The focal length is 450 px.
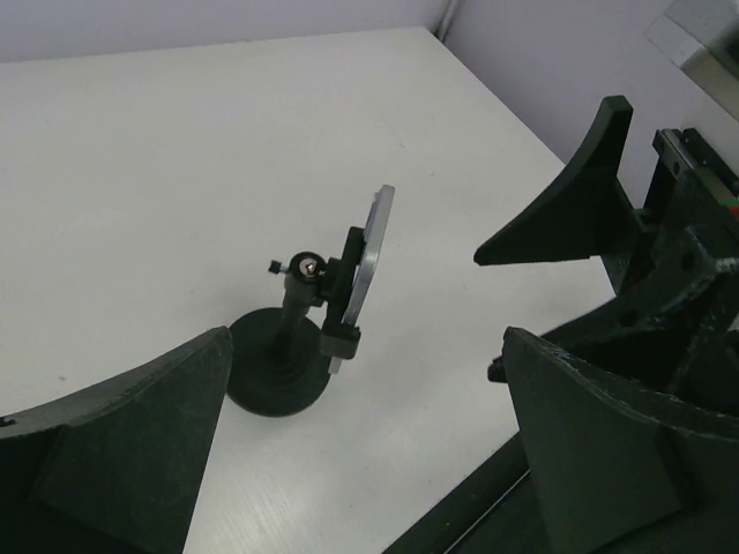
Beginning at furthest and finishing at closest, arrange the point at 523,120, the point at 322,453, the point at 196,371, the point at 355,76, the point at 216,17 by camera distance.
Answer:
1. the point at 523,120
2. the point at 355,76
3. the point at 216,17
4. the point at 322,453
5. the point at 196,371

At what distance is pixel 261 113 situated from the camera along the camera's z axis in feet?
2.09

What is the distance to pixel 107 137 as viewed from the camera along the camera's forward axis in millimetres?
533

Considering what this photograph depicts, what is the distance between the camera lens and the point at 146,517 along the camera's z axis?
0.09 metres

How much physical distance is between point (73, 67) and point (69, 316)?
365 millimetres

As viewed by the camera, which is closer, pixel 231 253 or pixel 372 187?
pixel 231 253

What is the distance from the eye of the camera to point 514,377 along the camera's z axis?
138mm

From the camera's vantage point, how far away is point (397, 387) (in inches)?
18.63

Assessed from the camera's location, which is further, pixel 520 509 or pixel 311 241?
pixel 311 241

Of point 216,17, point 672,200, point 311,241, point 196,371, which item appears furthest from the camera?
point 216,17

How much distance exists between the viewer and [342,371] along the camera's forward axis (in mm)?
464

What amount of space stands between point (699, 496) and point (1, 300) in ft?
1.66

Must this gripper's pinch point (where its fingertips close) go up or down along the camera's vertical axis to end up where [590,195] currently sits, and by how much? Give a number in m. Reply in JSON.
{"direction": "up", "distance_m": 0.069}

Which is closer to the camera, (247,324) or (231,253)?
(247,324)

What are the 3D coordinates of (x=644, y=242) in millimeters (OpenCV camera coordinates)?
(142, -22, 233)

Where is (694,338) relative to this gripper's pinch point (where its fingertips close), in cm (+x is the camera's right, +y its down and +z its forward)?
(13.1, 0.5, 3.1)

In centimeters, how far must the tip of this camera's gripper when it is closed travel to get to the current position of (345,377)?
32.3

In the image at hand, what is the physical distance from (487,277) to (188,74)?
50.4cm

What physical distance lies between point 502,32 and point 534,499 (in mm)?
815

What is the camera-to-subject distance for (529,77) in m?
0.85

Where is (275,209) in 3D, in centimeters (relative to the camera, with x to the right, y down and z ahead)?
(-11.8, -9.1, 55.1)

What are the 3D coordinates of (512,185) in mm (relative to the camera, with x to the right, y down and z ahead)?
(223, -159, 723)

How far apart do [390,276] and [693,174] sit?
37.9cm

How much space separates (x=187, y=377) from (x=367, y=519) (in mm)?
340

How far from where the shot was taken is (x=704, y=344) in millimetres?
176

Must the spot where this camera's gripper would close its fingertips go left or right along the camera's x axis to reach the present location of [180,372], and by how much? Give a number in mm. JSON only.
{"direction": "left", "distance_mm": 45}

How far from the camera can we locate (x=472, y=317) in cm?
55.4
